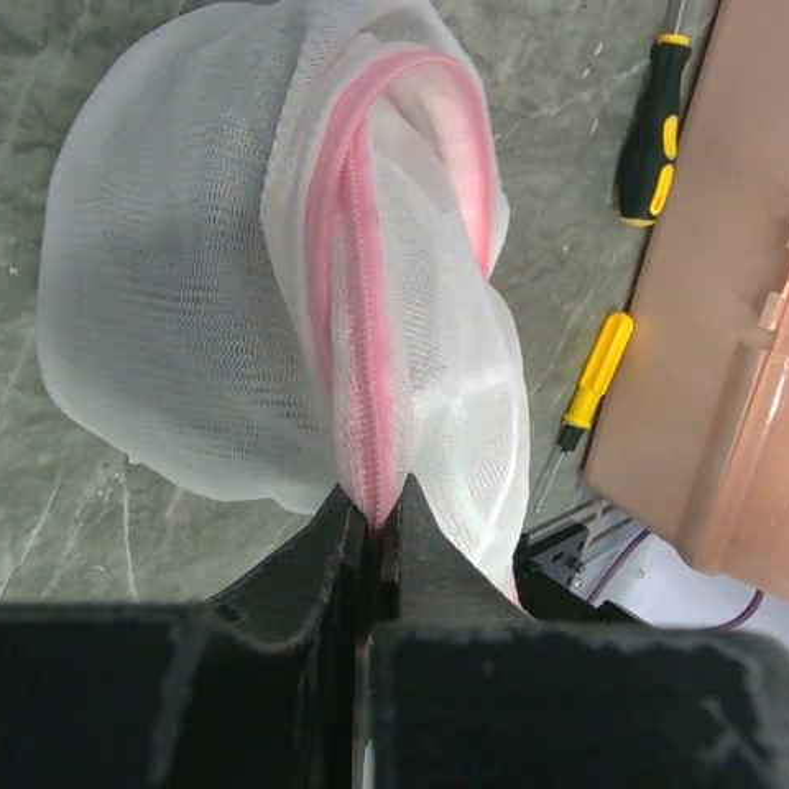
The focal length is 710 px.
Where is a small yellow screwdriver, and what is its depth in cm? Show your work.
Location: (597, 373)
Edge pixels: (535, 512), (625, 312)
Size in the image = √((625 - 535)² + (512 - 312)²) = 219 px
Actual size ≈ 15.2 cm
Depth = focal length × actual size / size in the image = 710 × 15.2 / 219 = 49.3 cm
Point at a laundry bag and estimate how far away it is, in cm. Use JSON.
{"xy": [278, 336], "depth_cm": 14.7}
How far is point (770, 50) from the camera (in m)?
0.40
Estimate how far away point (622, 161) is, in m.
0.41
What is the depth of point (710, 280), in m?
0.43
